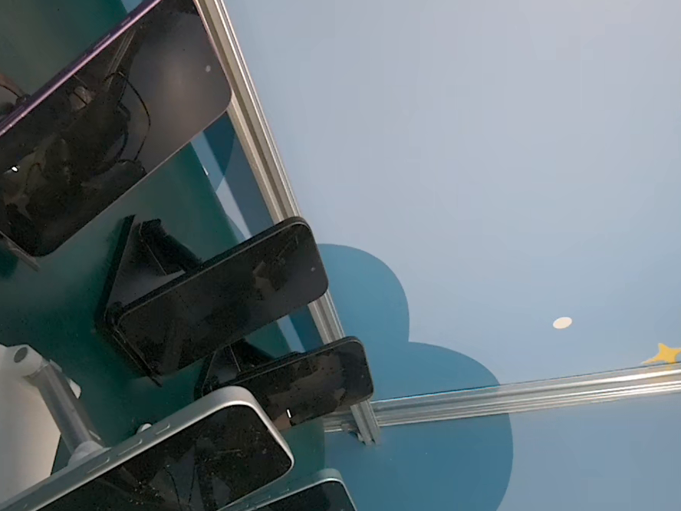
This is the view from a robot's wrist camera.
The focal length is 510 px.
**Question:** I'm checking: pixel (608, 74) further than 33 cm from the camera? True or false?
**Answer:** True

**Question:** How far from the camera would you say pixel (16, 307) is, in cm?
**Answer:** 25.2

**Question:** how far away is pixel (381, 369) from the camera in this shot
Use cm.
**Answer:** 88.4

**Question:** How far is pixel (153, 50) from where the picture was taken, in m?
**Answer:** 0.235

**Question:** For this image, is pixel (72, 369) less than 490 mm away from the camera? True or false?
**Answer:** True

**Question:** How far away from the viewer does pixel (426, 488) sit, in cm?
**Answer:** 86.7

